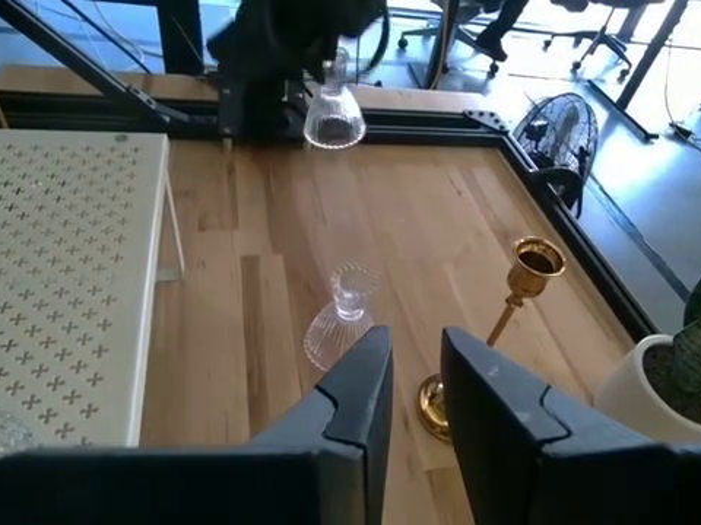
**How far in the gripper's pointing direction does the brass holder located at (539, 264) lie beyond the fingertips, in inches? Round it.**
Still 7 inches.

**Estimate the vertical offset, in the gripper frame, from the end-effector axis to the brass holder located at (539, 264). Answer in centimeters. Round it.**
The up/down offset of the brass holder located at (539, 264) from the tool axis, in the tool frame, is 5 centimeters down.

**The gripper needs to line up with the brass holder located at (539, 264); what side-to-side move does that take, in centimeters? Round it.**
9 centimeters right to line up with the brass holder located at (539, 264).

